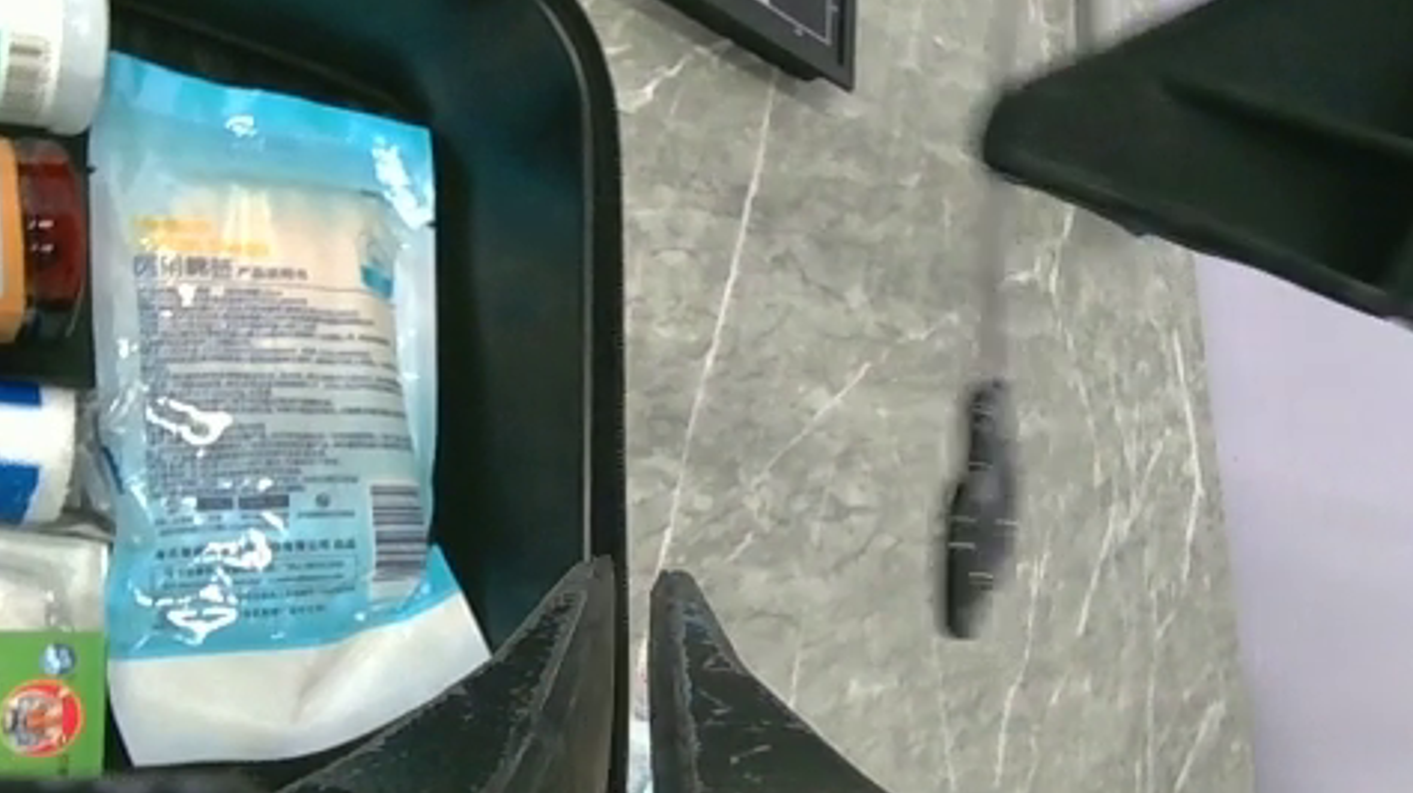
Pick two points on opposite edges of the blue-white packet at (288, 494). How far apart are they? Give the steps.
Real size ≈ 17.4 cm
Edge pixels: (267, 94), (303, 752)
Size in the image = √((303 − 267)² + (752 − 94)²) = 659 px
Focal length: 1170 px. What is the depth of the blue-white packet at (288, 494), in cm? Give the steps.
Depth = focal length × real size ÷ size in the image = 1170 × 17.4 ÷ 659 = 30.9 cm
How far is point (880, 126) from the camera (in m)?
0.528
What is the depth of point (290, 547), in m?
0.286
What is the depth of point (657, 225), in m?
0.426
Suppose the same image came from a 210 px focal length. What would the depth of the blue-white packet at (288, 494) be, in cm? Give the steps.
Depth = focal length × real size ÷ size in the image = 210 × 17.4 ÷ 659 = 5.5 cm
